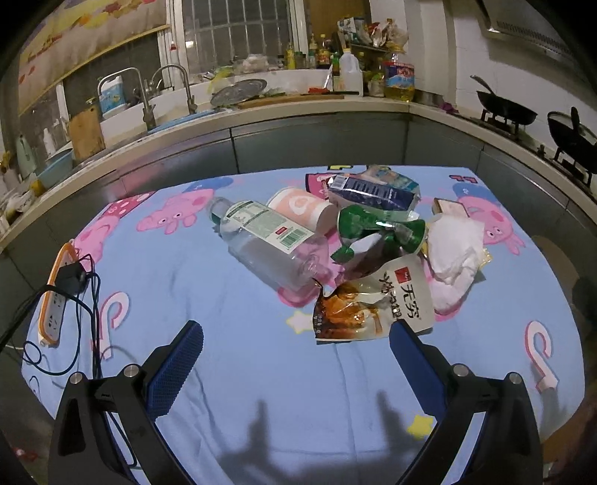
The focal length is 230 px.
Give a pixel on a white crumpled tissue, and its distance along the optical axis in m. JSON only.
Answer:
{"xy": [453, 246], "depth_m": 0.231}

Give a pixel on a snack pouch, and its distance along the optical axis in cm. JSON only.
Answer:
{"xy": [373, 306], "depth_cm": 21.4}

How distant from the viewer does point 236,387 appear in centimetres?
18.5

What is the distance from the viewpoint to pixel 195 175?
0.647m

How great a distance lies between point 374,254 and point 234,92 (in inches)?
39.99

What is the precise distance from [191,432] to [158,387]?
15.2 centimetres

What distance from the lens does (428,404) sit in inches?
2.44

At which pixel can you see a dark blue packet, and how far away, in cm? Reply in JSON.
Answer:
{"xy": [373, 188], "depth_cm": 29.8}

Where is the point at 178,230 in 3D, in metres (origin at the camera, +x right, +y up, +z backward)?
(-0.206, 0.046, -0.364)

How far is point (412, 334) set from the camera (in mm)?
91

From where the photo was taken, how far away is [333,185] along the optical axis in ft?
1.027

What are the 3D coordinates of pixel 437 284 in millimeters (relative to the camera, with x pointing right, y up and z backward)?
(172, -34, -237)

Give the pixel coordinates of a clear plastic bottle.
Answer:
[271,244]

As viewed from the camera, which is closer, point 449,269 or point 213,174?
point 449,269

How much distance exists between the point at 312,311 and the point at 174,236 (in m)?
0.269

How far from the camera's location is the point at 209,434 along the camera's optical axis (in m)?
0.150

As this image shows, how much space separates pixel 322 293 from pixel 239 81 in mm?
1126

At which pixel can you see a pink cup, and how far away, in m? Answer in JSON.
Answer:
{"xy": [302, 207], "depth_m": 0.293}

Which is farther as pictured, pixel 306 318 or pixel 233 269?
pixel 233 269

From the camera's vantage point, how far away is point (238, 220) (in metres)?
0.257

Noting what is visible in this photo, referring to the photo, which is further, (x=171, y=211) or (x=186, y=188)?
(x=186, y=188)

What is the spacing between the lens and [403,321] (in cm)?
10.2

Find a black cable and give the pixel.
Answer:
(47, 288)
